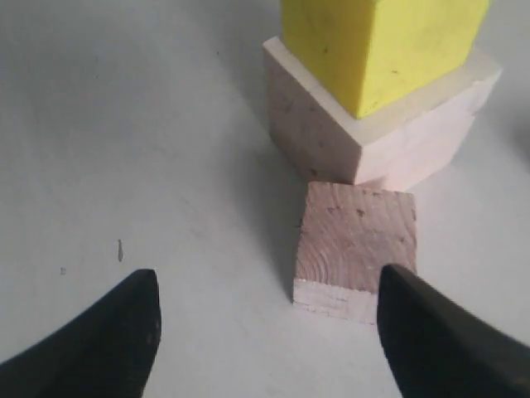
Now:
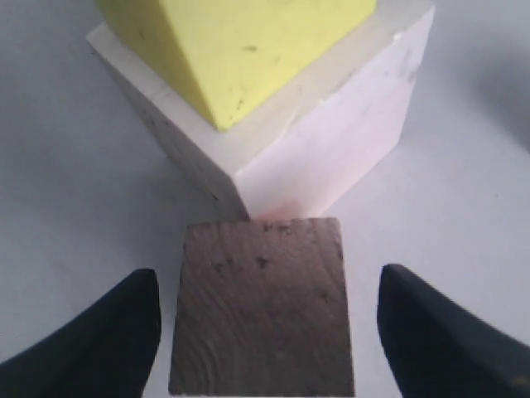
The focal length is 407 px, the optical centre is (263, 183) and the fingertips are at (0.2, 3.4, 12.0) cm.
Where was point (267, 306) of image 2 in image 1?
[362, 239]
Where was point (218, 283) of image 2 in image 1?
[330, 219]
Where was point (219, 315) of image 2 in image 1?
[329, 238]
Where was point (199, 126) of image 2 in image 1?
[341, 114]
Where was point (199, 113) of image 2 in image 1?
[342, 106]
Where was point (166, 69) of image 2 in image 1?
[332, 74]
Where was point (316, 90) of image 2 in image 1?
[420, 105]
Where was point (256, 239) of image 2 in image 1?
[357, 197]
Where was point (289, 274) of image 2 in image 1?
[378, 223]
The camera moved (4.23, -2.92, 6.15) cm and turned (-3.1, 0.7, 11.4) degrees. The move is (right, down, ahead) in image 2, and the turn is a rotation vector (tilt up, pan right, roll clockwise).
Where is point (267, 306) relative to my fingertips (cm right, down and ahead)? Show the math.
Match in image 1: (362, 239)
Lens distortion: small
Without the rotation = (362, 239) rotated by (3.1, -0.7, -11.4) degrees = (363, 197)
Disparity in y = 197 - 306 = -109 px
Pixels from centre = 197 - 183 = 14 px
Depth = (focal length * move down - pixels from centre * move ahead) / disparity = (407 * (-2.92) - 14 * 6.15) / (-109) = (-1188.44 - 86.1) / (-109) = -1274.54 / (-109) = 11.7 cm
Right of the camera = (x - centre x) * depth / focal length = (267 - 263) * 11.7 / 407 = 0.1 cm
Down from the camera = (y - centre y) * depth / focal length = (306 - 183) * 11.7 / 407 = 3.5 cm
Offset = (right, down, depth) - fingertips = (0.1, 3.5, 11.7) - (0.2, 3.4, 12.0) = (-0.1, 0.1, -0.3) cm
Between the fingers? yes
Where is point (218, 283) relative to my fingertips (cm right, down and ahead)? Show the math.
Match in image 1: (330, 219)
Lens distortion: small
Without the rotation = (330, 219) rotated by (3.1, -0.7, -11.4) degrees = (328, 184)
Disparity in x = 328 - 218 = 110 px
Pixels from centre = 328 - 263 = 65 px
Depth = (focal length * move right - pixels from centre * move ahead) / disparity = (407 * 4.23 - 65 * 6.15) / 110 = (1721.61 - 399.75) / 110 = 1321.86 / 110 = 12.0 cm
Right of the camera = (x - centre x) * depth / focal length = (218 - 263) * 12.0 / 407 = -1.3 cm
Down from the camera = (y - centre y) * depth / focal length = (283 - 183) * 12.0 / 407 = 2.9 cm
Offset = (right, down, depth) - fingertips = (-1.3, 2.9, 12.0) - (0.2, 3.4, 12.0) = (-1.5, -0.5, 0.0) cm
Between the fingers? yes
